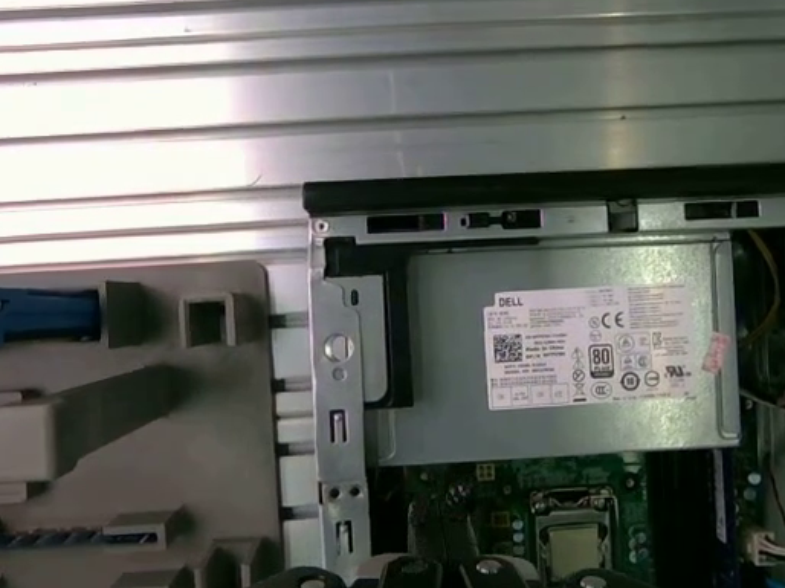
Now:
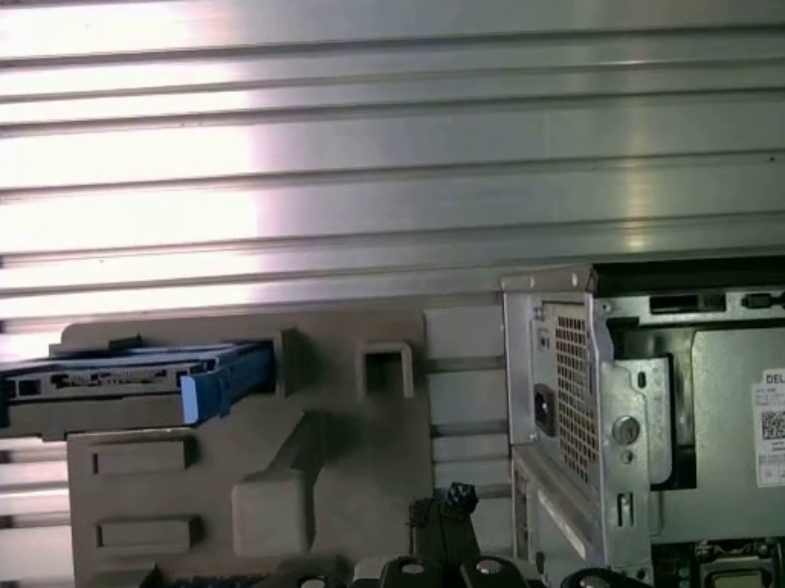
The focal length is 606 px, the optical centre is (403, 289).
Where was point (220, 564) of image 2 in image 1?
[59, 515]
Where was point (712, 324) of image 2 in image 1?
[434, 245]
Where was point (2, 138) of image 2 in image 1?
out of view
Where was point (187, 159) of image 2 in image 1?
[32, 117]
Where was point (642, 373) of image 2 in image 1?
[355, 291]
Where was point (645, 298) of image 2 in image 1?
[363, 218]
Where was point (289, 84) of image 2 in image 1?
[130, 44]
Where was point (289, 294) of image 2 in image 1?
[135, 250]
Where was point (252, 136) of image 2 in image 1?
[94, 95]
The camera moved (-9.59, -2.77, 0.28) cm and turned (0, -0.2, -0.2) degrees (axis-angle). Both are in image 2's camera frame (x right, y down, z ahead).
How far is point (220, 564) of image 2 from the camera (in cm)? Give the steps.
Match in image 1: (59, 515)
Lens distortion: small
Without the rotation = (59, 515) rotated by (0, 0.2, 0.2) degrees = (61, 513)
Parallax in x = 61 - 220 = -159 px
Pixels from centre = 61 - 403 = -342 px
Depth = (focal length × move right - pixels from centre × move ahead) / parallax = (606 × (-9.59) - (-342) × 0.28) / (-159) = (-5811.54 - (-95.76)) / (-159) = -5715.78 / (-159) = 35.9 cm
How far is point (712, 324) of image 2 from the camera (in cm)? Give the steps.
Match in image 1: (434, 245)
Lens distortion: small
Without the rotation = (434, 245) rotated by (0, 0.2, 0.2) degrees = (436, 245)
Parallax in x = 436 - 712 = -276 px
Pixels from centre = 436 - 403 = 33 px
Depth = (focal length × move right - pixels from centre × move ahead) / parallax = (606 × (-9.59) - 33 × 0.28) / (-276) = (-5811.54 - 9.24) / (-276) = -5820.78 / (-276) = 21.1 cm
